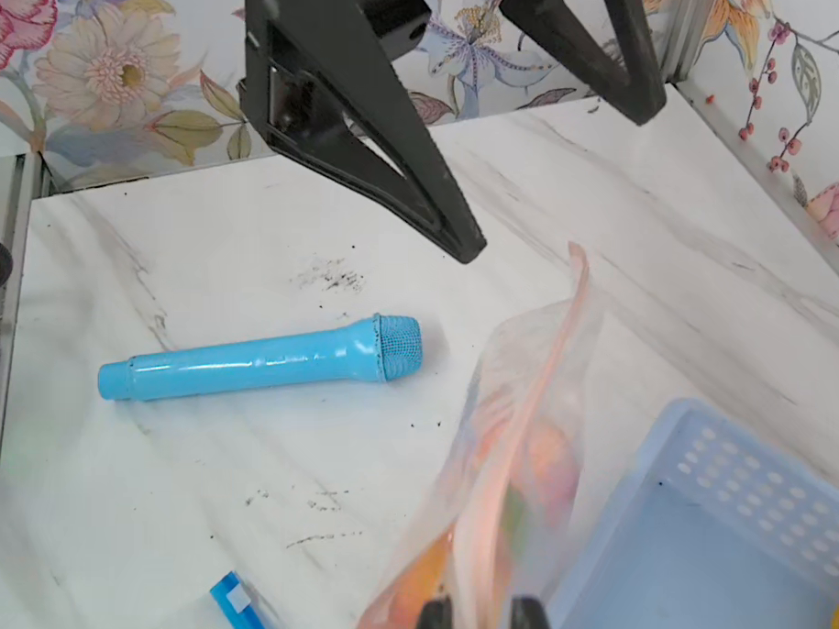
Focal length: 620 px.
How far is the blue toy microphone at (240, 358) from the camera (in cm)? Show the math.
True size ≈ 23.4 cm
Endpoints: (99, 370), (420, 344)
Size in pixels = √((420 - 99)² + (370 - 344)²) = 322 px
Depth = focal length · true size / size in pixels = 620 · 23.4 / 322 = 45.1 cm
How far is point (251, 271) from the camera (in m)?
0.55
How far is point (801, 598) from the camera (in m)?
0.40
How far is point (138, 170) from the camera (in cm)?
67.4
